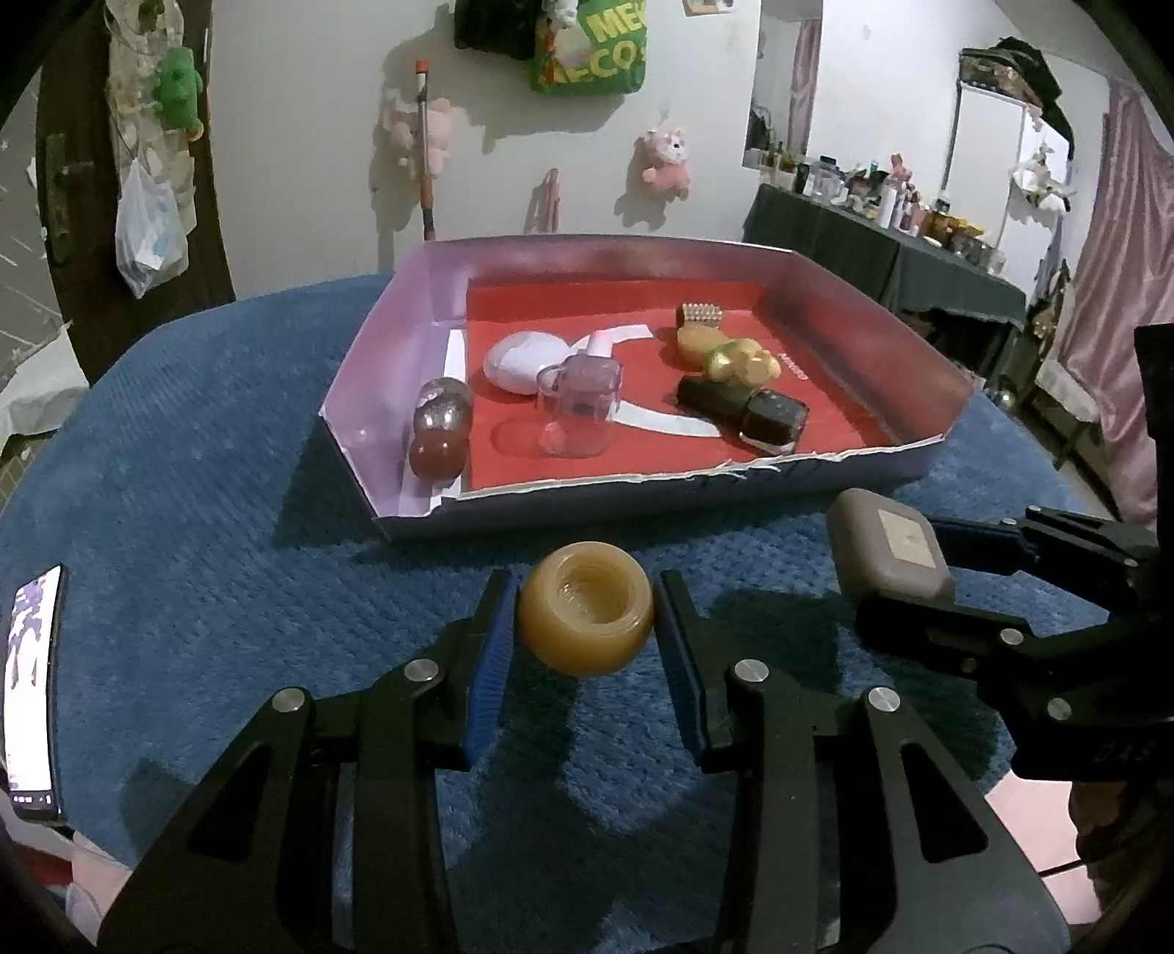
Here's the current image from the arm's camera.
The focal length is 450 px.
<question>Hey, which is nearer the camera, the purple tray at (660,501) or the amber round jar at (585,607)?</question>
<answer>The amber round jar</answer>
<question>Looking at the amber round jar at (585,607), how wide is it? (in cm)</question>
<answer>Approx. 3.4 cm</answer>
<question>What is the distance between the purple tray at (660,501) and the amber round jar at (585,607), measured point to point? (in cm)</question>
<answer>Approx. 7.8 cm</answer>
